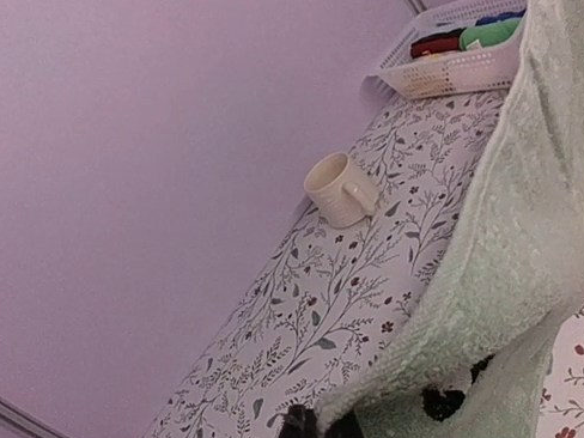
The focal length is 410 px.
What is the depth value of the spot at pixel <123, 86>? 583 mm
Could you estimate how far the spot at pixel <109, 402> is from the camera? 598 mm
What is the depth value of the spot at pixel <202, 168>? 667 mm
